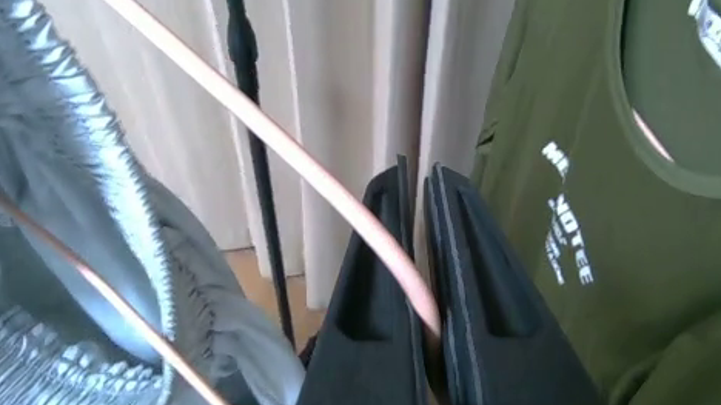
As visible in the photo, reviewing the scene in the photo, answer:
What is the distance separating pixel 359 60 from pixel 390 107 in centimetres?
7.7

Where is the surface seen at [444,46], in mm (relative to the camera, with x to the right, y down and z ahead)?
(98, -181, 580)

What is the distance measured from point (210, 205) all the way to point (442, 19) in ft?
2.690

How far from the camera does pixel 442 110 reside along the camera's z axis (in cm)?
63.7

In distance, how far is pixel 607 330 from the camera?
316 mm

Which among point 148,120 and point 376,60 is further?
point 148,120

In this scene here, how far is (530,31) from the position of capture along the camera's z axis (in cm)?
38.0

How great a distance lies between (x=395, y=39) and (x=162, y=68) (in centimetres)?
49.8

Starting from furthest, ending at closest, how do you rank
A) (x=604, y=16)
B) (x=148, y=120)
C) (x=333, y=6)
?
(x=148, y=120)
(x=333, y=6)
(x=604, y=16)

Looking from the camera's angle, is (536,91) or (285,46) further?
(285,46)

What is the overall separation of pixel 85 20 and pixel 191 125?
11.29 inches

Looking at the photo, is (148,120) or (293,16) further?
(148,120)

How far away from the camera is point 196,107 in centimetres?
99.5

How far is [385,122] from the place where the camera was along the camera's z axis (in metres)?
0.742

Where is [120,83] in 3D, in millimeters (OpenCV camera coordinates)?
(-521, -258, 1111)

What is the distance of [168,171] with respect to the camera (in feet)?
4.016

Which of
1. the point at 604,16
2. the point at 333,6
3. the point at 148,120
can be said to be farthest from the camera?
the point at 148,120

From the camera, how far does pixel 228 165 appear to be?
3.658 ft

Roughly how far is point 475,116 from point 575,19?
331 millimetres

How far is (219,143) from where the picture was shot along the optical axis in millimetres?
1067

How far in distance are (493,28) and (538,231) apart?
29.1 cm

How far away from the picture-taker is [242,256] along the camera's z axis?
4.565 feet

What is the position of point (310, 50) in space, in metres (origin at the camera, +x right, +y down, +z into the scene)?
(-0.075, -0.230, 0.763)
